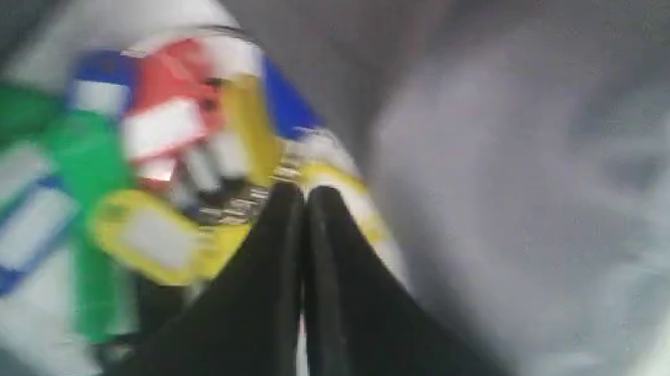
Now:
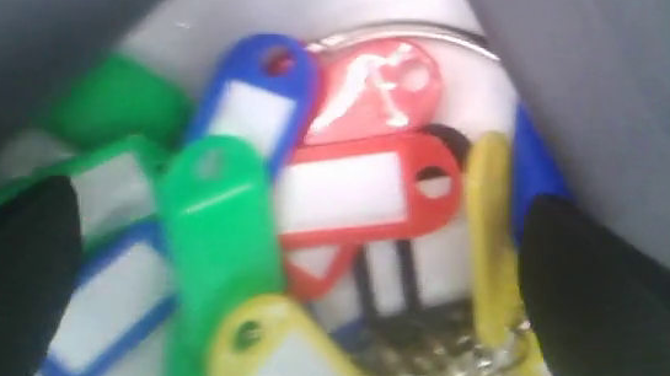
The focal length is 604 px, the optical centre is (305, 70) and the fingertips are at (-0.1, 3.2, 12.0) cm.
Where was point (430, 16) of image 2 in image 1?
[206, 21]
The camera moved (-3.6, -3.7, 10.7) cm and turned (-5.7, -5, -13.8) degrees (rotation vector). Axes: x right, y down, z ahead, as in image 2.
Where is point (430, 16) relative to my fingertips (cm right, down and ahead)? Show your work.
Match in image 1: (206, 21)
Lens distortion: small
Corrected for the turn = (206, 21) rotated by (5.7, 5, 13.8) degrees = (280, -55)
Disparity in x = 280 - 430 = -150 px
Pixels from centre = 280 - 305 = -25 px
Depth = (focal length * move right - pixels from centre * move ahead) / disparity = (604 * (-3.6) - (-25) * 10.7) / (-150) = (-2174.4 - (-267.5)) / (-150) = -1906.9 / (-150) = 12.7 cm
Right of the camera = (x - centre x) * depth / focal length = (430 - 305) * 12.7 / 604 = 2.6 cm
Down from the camera = (y - centre y) * depth / focal length = (16 - 70) * 12.7 / 604 = -1.1 cm
Offset = (right, down, depth) - fingertips = (2.6, -1.1, 12.7) - (-0.1, 3.2, 12.0) = (2.7, -4.3, 0.7) cm
Between the fingers? no
